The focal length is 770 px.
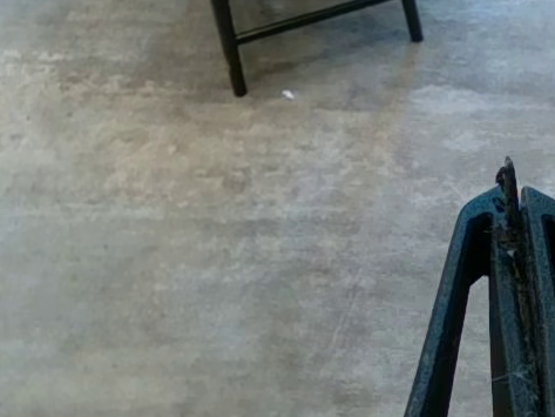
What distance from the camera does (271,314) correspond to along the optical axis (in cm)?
132.4

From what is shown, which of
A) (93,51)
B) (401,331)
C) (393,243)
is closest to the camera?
(401,331)

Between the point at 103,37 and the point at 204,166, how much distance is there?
494 mm

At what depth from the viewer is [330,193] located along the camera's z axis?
1455 mm

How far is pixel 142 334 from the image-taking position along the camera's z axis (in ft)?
4.461

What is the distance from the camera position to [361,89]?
1602 millimetres

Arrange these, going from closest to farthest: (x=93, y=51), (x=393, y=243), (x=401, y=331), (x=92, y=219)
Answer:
1. (x=401, y=331)
2. (x=393, y=243)
3. (x=92, y=219)
4. (x=93, y=51)

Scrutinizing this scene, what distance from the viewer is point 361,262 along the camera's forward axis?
1.348 metres

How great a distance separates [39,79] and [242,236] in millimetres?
666

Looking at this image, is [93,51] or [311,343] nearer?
[311,343]

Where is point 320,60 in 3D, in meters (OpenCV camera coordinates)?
(0.101, -0.317, 1.680)

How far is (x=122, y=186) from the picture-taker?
61.99 inches

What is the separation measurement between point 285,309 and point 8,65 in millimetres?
934

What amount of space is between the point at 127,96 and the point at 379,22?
565mm

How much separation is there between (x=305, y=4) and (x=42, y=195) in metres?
0.705

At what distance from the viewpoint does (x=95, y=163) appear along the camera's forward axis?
5.329 ft

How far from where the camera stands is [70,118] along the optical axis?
171.9 centimetres

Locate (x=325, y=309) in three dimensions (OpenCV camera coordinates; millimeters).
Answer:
(85, 174, 1306)

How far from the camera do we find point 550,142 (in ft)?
4.656

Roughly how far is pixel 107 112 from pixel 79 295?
17.50 inches

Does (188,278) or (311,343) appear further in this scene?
(188,278)

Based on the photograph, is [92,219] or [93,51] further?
[93,51]

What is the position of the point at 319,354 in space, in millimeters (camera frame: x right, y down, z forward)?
(72, 241, 1259)
